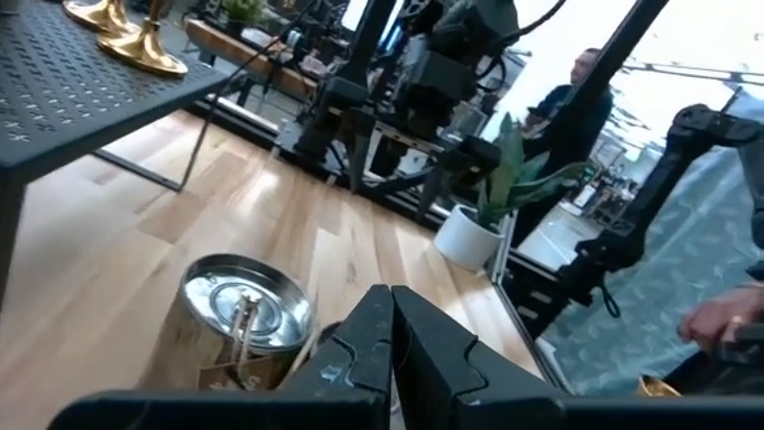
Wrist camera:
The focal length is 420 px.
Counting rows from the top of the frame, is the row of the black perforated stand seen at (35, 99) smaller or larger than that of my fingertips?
smaller
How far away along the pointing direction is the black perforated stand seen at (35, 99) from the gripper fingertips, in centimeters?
around 11.1 centimetres
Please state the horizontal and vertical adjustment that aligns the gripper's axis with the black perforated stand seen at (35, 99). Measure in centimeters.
15.9 centimetres left, 5.0 centimetres up
